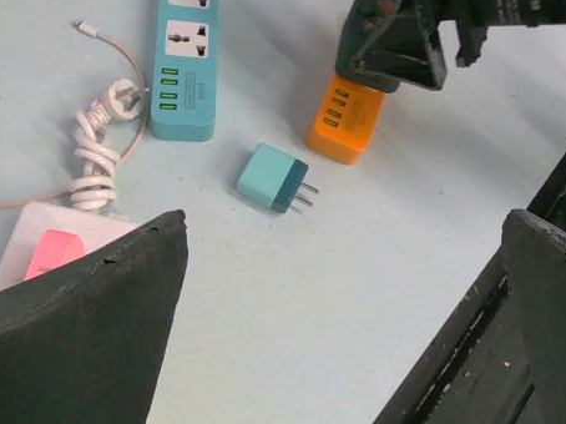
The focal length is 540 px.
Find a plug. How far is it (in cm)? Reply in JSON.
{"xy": [269, 182], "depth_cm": 41.7}
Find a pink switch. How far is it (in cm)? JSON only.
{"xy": [60, 247], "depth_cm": 30.5}
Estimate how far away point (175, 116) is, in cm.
41.2
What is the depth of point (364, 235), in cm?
45.3
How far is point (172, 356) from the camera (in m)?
0.375
